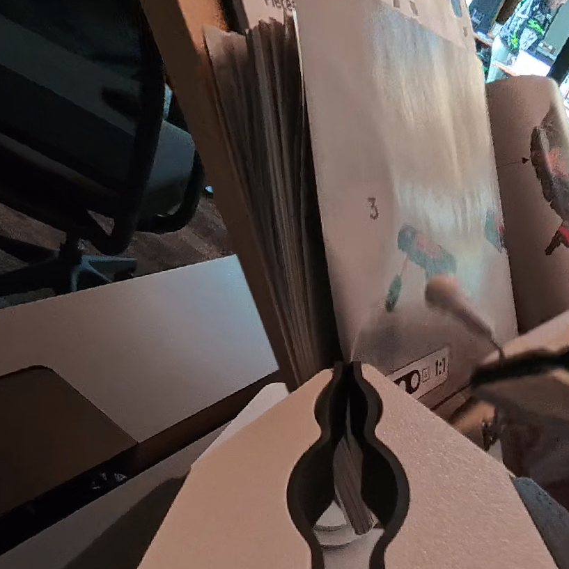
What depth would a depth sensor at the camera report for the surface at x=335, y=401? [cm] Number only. 11.9
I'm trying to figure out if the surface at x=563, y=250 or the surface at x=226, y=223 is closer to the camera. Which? surface at x=226, y=223
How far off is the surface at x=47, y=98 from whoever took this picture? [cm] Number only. 112.5
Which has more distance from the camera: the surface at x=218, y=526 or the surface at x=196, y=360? surface at x=196, y=360
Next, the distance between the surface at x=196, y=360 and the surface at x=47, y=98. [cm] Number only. 80.2
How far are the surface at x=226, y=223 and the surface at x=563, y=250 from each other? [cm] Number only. 21.0
